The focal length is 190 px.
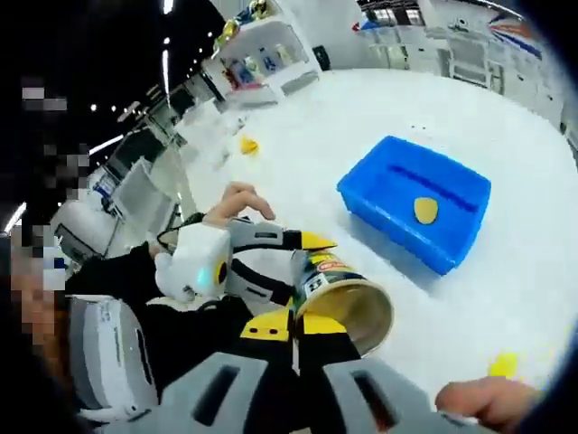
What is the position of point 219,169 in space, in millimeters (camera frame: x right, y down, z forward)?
(-326, -197, 717)

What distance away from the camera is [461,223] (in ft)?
0.80

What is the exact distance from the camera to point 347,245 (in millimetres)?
325

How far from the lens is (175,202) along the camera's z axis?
1.39 metres

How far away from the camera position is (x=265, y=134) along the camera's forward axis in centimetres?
73.6

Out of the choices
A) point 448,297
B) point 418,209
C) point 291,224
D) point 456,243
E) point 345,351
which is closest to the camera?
point 345,351

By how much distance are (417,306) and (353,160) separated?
13.71 inches

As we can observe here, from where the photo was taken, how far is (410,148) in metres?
0.30

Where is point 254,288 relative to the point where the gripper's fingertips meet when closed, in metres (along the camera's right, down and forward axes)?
(-0.071, 0.041, 0.113)

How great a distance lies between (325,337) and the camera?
7.6 centimetres

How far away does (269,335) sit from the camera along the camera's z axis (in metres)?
0.07

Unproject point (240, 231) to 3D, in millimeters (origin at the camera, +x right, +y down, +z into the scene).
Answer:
(-69, 17, 220)

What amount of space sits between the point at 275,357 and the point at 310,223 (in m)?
0.33

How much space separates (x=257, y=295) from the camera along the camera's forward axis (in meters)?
0.24

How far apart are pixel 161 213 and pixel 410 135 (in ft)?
5.33

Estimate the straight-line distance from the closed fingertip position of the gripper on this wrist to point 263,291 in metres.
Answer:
0.14

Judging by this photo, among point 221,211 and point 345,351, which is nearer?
point 345,351

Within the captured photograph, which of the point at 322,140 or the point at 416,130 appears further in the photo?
the point at 322,140

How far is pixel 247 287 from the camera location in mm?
239

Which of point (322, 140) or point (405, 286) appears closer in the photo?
point (405, 286)

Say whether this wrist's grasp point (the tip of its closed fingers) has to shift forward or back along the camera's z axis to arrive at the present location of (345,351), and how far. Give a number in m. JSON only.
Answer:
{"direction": "back", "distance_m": 0.064}

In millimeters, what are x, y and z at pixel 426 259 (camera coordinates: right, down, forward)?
(192, 63, 235)

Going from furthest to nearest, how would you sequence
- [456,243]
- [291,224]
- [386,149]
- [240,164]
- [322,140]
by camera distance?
[240,164] → [322,140] → [291,224] → [386,149] → [456,243]

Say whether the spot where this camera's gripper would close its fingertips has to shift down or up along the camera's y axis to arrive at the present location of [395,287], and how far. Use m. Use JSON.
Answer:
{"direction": "down", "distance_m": 0.052}

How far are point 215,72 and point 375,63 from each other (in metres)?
5.90

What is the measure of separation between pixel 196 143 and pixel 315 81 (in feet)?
2.70

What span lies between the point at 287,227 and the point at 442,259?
29.9 centimetres
